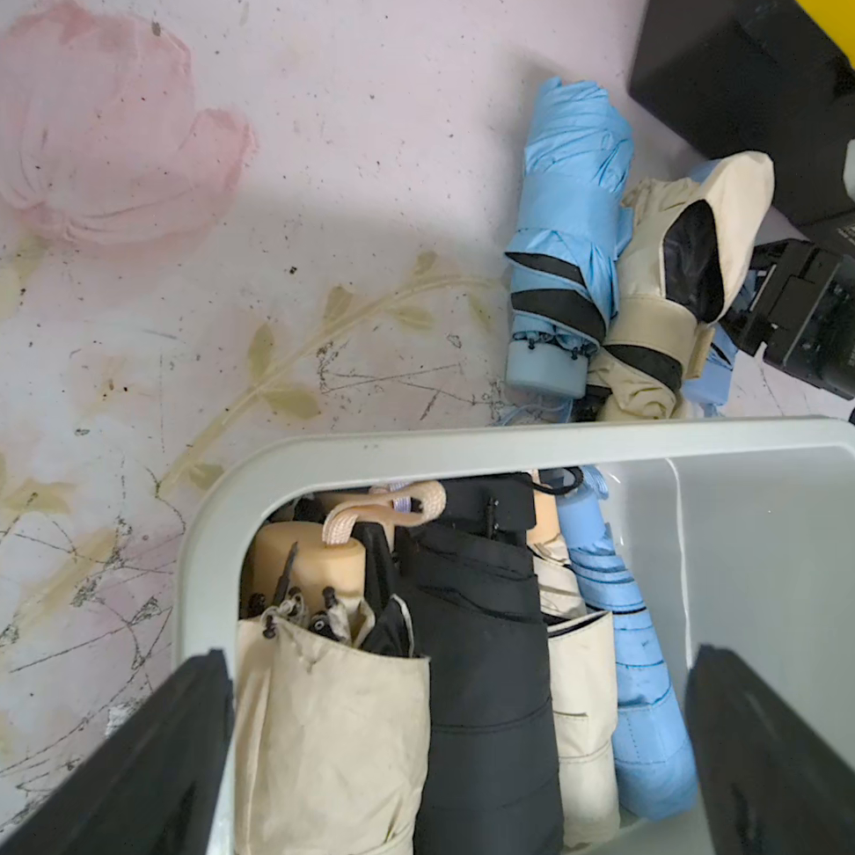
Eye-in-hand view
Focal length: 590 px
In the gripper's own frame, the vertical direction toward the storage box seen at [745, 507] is down.
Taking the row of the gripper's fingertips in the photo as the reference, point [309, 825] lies below it.
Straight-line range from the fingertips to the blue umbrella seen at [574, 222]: 27.1 cm.
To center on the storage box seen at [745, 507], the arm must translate right.
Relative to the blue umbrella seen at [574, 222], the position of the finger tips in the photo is lower.
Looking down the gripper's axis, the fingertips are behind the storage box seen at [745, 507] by 18.4 cm.
